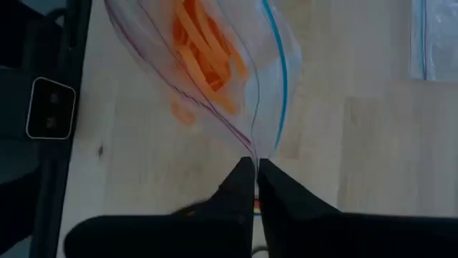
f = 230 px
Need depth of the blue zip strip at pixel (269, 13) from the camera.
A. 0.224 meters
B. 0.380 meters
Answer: A
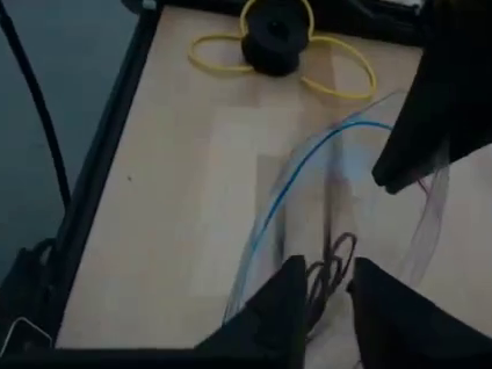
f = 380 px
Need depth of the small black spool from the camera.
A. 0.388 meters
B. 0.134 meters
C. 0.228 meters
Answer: A
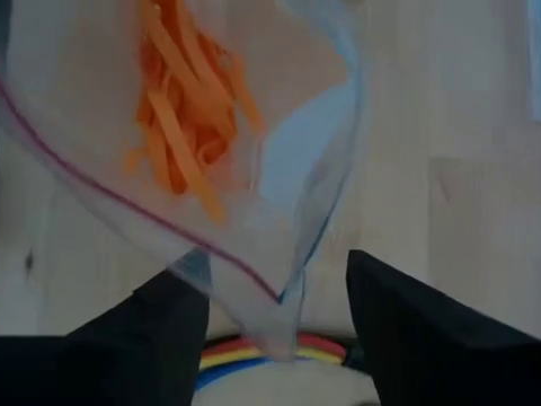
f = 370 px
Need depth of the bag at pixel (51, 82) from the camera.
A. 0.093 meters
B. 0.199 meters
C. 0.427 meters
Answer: B
